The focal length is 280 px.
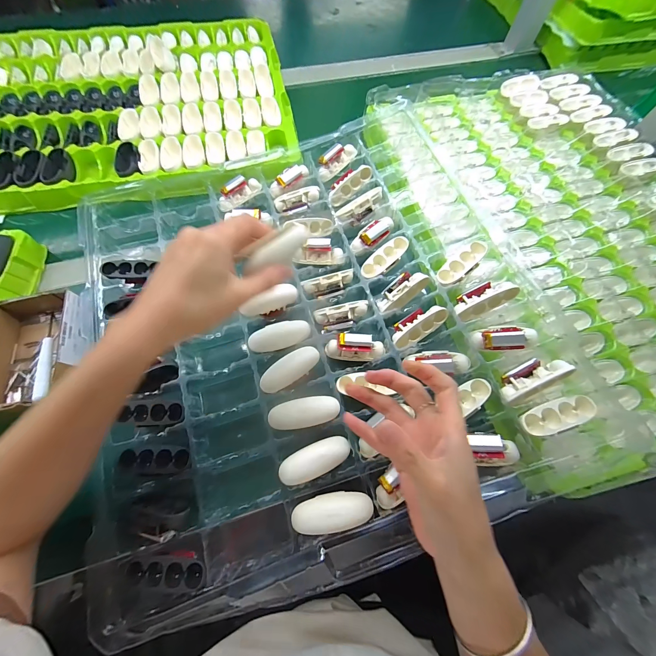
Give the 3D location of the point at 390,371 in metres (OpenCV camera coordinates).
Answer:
(0.052, 0.036, 0.234)

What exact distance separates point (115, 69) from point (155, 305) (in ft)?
1.87

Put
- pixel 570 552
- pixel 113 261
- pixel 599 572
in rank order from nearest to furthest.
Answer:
pixel 113 261 < pixel 599 572 < pixel 570 552

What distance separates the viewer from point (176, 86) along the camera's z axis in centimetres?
47.3

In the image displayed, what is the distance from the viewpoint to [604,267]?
37.3cm

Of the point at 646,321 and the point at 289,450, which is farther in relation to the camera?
the point at 646,321

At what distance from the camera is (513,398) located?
0.840 feet

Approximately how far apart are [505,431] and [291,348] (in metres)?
0.22

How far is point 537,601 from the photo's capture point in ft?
2.35

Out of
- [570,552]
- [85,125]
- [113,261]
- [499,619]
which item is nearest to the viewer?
[499,619]

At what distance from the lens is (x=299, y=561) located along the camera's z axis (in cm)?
22.2

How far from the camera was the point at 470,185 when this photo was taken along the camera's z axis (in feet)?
1.31

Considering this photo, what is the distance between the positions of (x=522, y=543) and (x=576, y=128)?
1183 mm

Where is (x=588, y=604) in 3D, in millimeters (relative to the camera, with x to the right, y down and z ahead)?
(620, 659, 669)

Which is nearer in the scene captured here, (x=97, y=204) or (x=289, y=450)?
(x=289, y=450)

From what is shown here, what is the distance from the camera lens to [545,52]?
1.918 feet

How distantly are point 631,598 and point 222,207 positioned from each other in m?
1.20

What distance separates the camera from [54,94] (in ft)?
1.50

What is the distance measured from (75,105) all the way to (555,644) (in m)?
1.41

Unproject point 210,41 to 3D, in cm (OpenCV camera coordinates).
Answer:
(-22.6, -55.0, 53.9)

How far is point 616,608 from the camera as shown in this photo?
2.153ft

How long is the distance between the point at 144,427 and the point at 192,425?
0.05 metres

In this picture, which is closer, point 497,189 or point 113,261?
point 113,261
